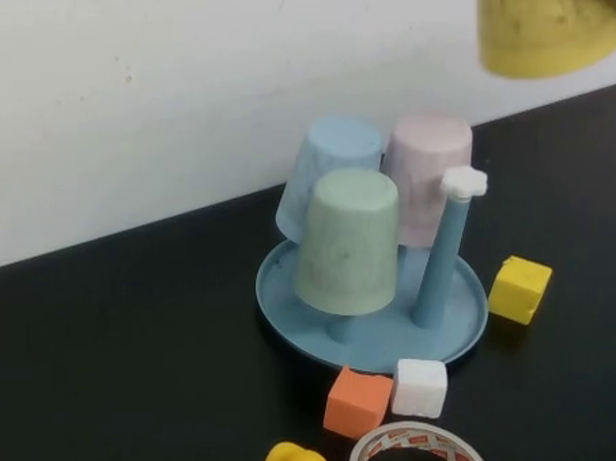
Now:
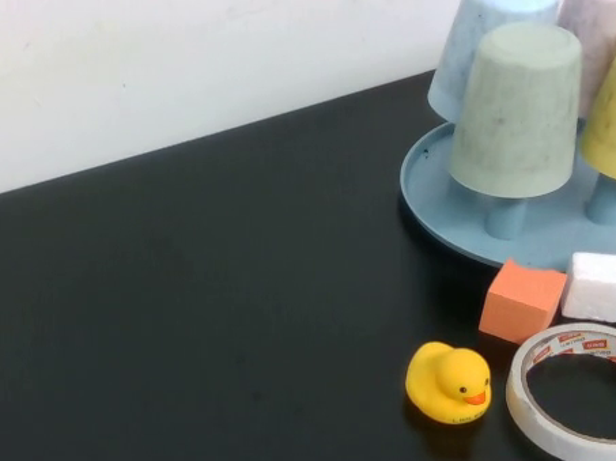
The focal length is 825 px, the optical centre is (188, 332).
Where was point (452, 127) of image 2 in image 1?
[296, 245]
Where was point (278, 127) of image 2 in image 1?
[148, 235]
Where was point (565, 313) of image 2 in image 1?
[393, 410]
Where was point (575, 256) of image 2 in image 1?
[400, 362]
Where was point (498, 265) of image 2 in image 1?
[338, 368]
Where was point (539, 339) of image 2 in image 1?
[372, 436]
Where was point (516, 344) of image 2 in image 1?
[353, 440]
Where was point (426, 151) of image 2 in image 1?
[277, 262]
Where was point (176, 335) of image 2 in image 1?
[57, 439]
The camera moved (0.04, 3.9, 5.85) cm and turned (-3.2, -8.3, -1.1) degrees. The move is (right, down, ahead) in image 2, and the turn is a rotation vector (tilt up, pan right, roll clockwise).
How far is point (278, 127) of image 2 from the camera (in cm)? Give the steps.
Same point in image 1: (148, 235)
Lens distortion: small
Corrected for the turn = (148, 235) rotated by (3.2, 8.3, 1.1) degrees = (270, 188)
Disparity in y = 188 - 127 = 61 px
Pixels from centre = 188 - 332 = -144 px
Depth = (focal length · move down - pixels from centre · move ahead) / disparity = (825 · 3.9 - (-144) · 5.85) / 61 = (3217.5 - (-842.4)) / 61 = 4059.9 / 61 = 66.6 cm
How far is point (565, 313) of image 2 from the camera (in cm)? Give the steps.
Same point in image 1: (393, 410)
Lens distortion: small
Corrected for the turn = (393, 410) rotated by (3.2, 8.3, 1.1) degrees = (523, 372)
Disparity in y = 372 - 313 = 59 px
Pixels from centre = 372 - 332 = 40 px
Depth = (focal length · move down - pixels from centre · move ahead) / disparity = (825 · 3.9 - 40 · 5.85) / 59 = (3217.5 - 234) / 59 = 2983.5 / 59 = 50.6 cm
